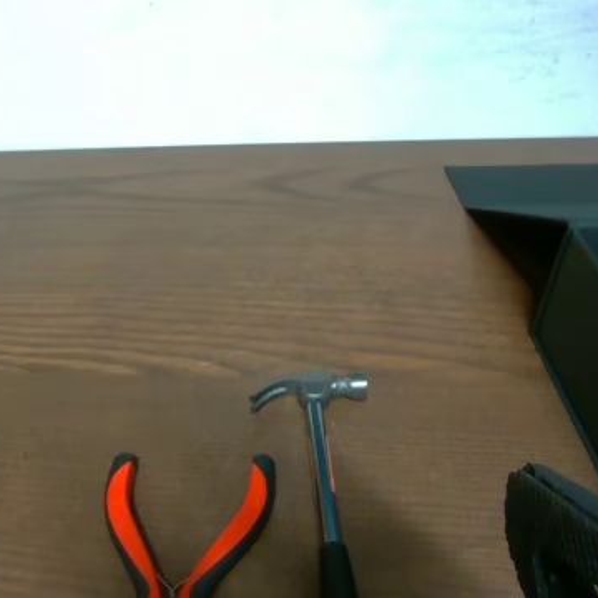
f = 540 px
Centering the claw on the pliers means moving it 0.2 cm to the left and 12.5 cm down.
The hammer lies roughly 21.1 cm from the fingertips.
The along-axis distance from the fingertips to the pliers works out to 9.7 cm.
